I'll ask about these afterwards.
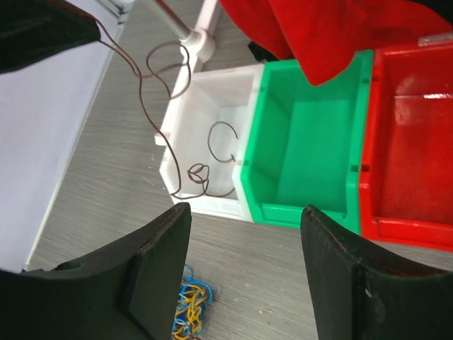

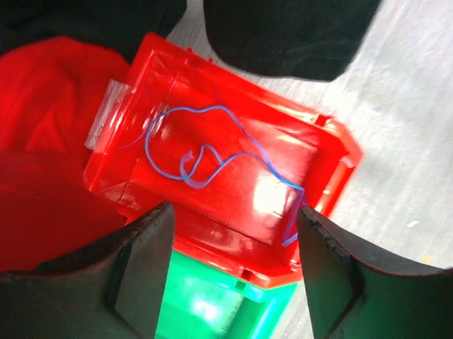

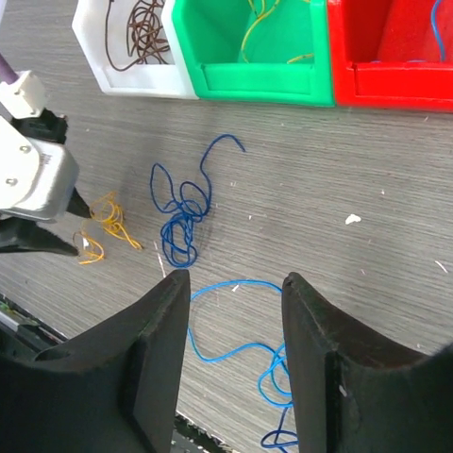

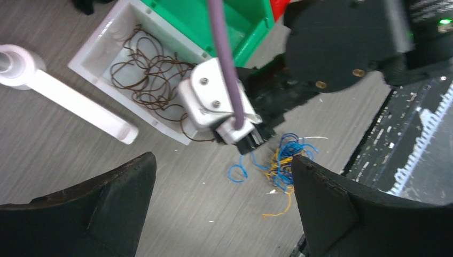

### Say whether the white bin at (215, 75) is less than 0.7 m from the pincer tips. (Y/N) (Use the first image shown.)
Y

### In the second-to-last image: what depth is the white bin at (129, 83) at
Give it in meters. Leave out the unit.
0.373

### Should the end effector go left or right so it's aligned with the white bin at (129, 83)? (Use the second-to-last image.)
left

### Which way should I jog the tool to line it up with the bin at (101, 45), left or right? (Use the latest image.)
left

